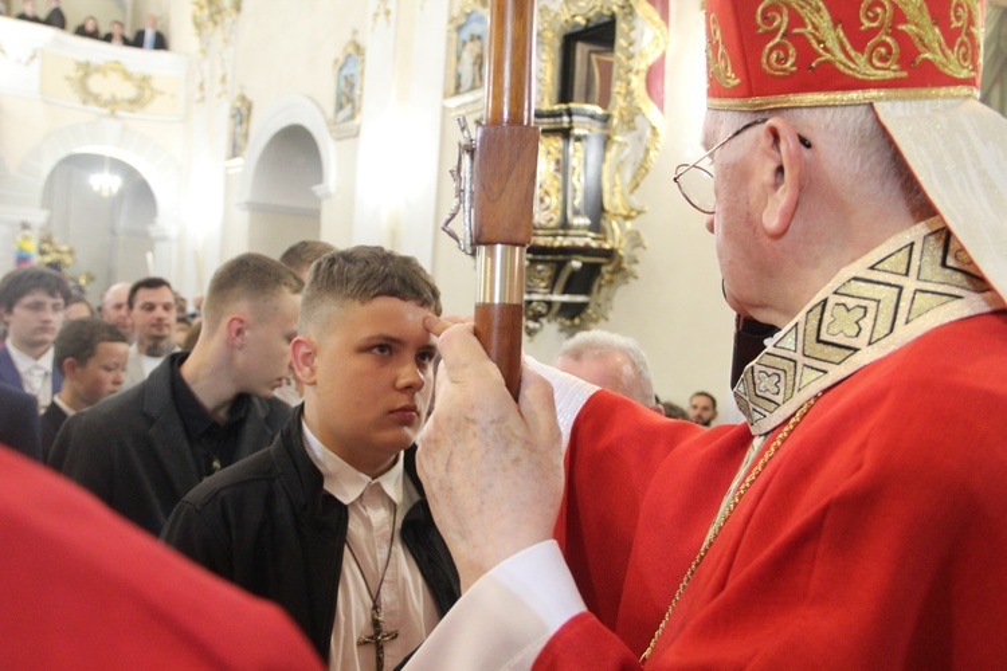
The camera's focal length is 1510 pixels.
The camera's distance to the black jacket near 293,533 comes out to 1.95 metres.
The camera's distance to point 939,61 comes out to 1.55 metres.
The camera's distance to point 506,30 comes out to 1.67 metres.
The camera's distance to point 815,69 comes out to 1.56 metres.
The camera's distance to point 198,377 comes out to 2.79 metres.
